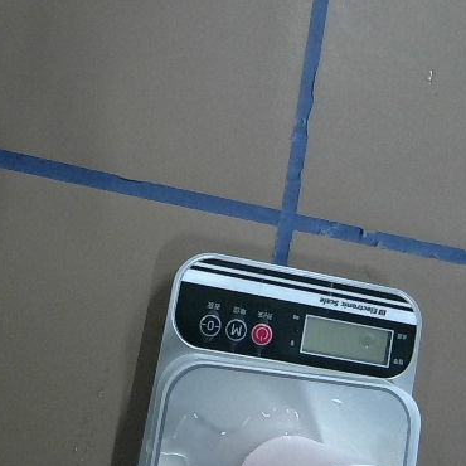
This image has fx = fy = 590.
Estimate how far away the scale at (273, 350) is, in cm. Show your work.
Physical span ≈ 14.7 cm
Edge pixels: (153, 383), (419, 432)
Span in the image = √((419 − 153)² + (432 − 383)²) = 270 px
Depth = focal length × physical span ÷ span in the image = 590 × 14.7 ÷ 270 = 32.1 cm
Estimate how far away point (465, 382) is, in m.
0.369
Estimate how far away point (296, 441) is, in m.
0.290
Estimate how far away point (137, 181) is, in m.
0.332
